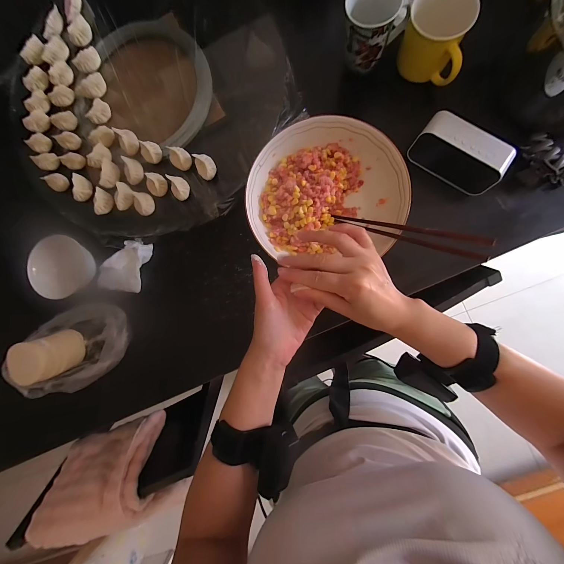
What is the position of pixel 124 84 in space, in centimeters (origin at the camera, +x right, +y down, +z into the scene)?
(-32.8, -41.1, 51.1)

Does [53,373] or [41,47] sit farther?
[41,47]

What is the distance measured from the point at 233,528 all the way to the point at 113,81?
802mm

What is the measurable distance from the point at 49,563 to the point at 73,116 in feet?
6.843

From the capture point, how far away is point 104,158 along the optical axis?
0.483 m

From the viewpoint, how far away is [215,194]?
474mm

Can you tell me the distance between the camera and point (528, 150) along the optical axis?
1.436ft

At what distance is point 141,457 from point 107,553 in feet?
3.972

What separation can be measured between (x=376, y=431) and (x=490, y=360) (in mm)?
159

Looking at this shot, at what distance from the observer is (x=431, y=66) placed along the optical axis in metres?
0.429

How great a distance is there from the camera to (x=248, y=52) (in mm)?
497

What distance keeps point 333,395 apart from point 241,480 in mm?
167

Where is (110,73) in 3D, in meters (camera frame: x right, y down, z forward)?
(-0.370, -0.448, 0.529)

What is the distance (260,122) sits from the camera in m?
0.473

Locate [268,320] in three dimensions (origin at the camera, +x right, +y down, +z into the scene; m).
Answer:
(-0.015, 0.041, 0.256)

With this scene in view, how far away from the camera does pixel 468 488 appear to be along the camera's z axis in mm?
193

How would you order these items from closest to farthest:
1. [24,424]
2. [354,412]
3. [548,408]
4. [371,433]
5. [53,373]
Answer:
[548,408], [371,433], [354,412], [53,373], [24,424]

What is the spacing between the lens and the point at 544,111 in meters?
0.432

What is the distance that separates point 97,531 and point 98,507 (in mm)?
124

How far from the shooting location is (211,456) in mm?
269

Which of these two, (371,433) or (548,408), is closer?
(548,408)

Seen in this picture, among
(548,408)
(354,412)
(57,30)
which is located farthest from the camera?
(57,30)

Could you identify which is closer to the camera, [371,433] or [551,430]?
[551,430]
